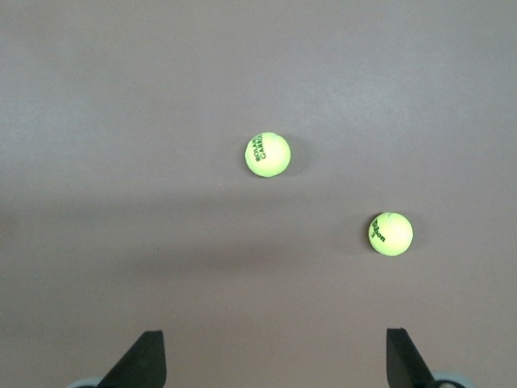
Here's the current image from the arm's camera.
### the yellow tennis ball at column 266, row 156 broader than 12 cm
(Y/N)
N

